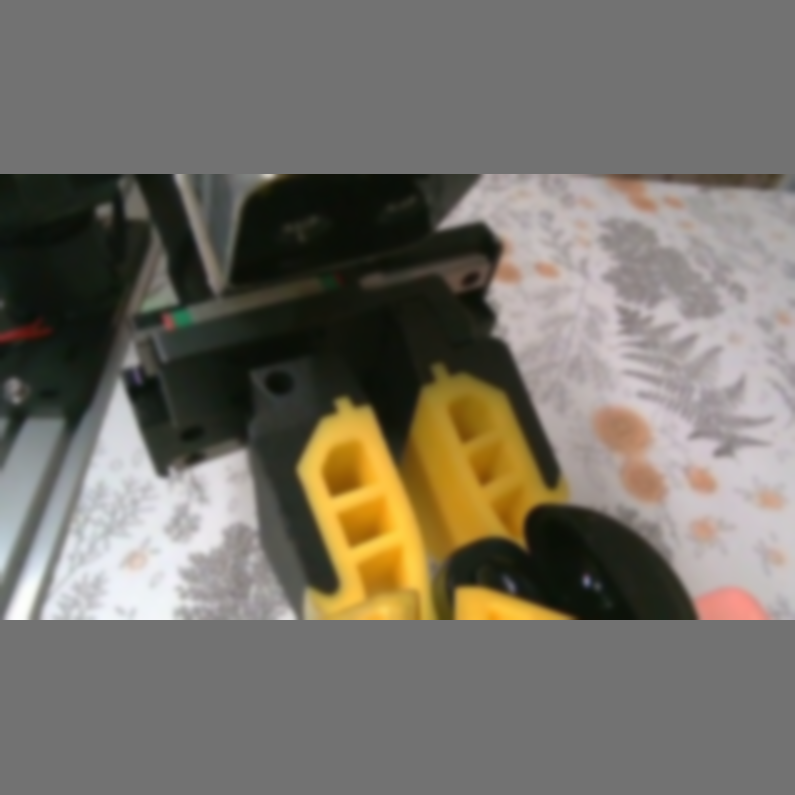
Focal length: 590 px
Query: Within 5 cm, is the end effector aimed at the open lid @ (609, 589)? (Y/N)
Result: Y.
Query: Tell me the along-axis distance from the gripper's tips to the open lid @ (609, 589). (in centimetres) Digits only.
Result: 0.6
